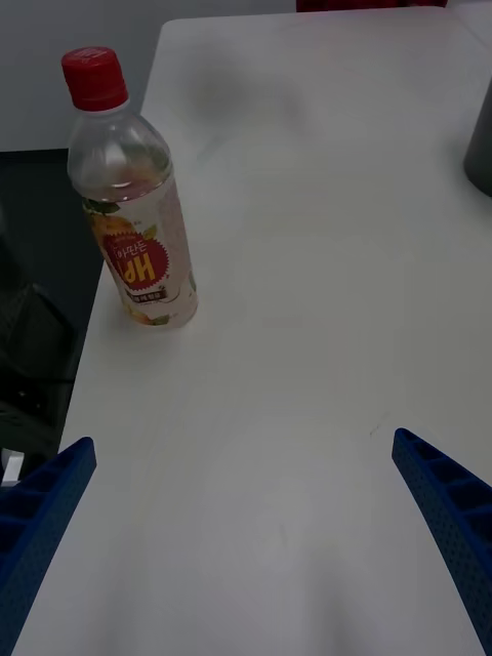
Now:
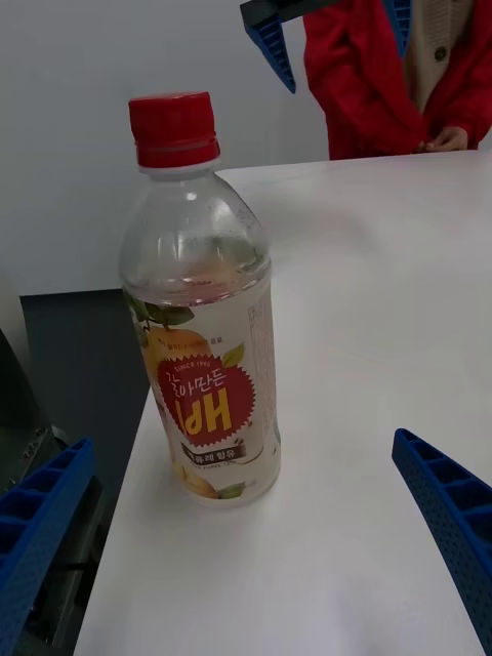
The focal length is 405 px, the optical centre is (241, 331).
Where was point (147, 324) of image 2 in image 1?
[92, 211]
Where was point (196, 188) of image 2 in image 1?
[114, 122]
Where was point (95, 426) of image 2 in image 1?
[69, 288]
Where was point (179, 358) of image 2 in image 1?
[115, 234]
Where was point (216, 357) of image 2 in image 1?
[139, 233]
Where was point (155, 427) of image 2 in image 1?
[111, 281]
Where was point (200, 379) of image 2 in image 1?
[130, 247]
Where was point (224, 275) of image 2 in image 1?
[137, 181]
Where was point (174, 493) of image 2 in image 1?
[125, 323]
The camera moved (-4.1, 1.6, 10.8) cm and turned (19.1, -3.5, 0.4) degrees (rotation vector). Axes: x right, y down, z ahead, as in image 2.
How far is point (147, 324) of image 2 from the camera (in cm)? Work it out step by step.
Match in image 1: (92, 211)
Lens distortion: small
Without the rotation = (92, 211) rotated by (-19.1, 3.5, -0.4) degrees = (125, 351)
Shift in y = 351 - 324 = 27 px
Pixels from centre = 351 - 331 = 20 px
Depth = (focal length * move down - pixels from centre * move ahead) / shift = (405 * 1.6 - 20 * 10.8) / 27 = (648 - 216) / 27 = 432 / 27 = 16.0 cm
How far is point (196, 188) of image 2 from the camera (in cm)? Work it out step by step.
Match in image 1: (114, 122)
Lens distortion: small
Without the rotation = (114, 122) rotated by (-19.1, 3.5, -0.4) degrees = (151, 275)
Shift in y = 275 - 188 = 87 px
Pixels from centre = 275 - 331 = -56 px
Depth = (focal length * move down - pixels from centre * move ahead) / shift = (405 * 1.6 - (-56) * 10.8) / 87 = (648 - (-604.8)) / 87 = 1252.8 / 87 = 14.4 cm
